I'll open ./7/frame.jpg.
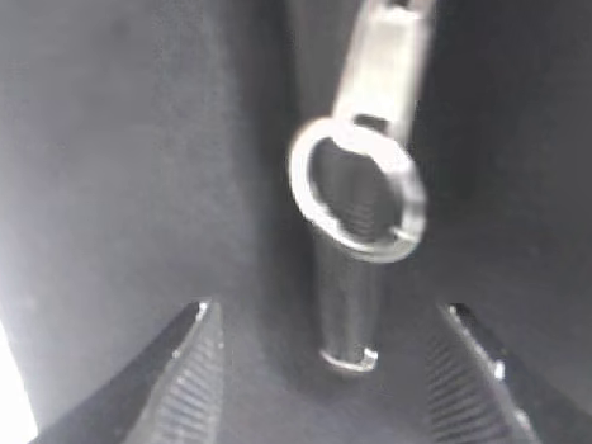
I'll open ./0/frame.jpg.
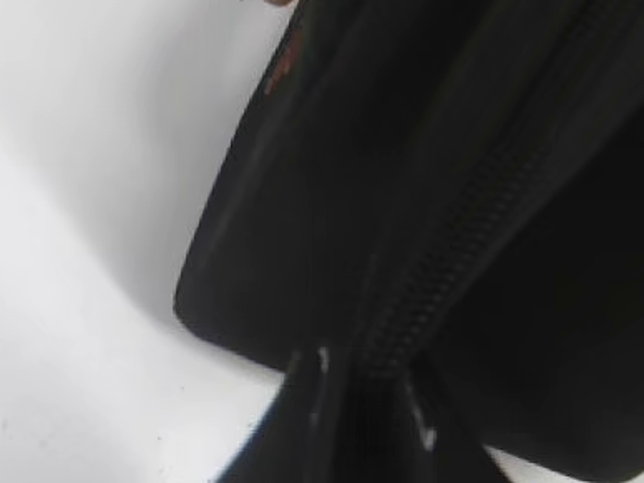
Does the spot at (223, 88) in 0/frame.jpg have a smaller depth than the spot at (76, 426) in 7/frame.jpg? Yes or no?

No

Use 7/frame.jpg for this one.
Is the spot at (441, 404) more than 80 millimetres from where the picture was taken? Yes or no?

Yes

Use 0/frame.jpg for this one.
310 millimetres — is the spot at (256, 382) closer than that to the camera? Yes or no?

Yes

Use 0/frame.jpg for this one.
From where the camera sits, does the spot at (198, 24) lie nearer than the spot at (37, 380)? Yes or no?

No

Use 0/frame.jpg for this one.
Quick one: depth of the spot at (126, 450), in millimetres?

204 millimetres

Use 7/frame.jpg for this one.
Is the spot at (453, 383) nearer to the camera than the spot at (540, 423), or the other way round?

The spot at (540, 423)

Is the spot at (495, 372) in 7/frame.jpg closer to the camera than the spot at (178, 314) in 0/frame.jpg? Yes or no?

Yes

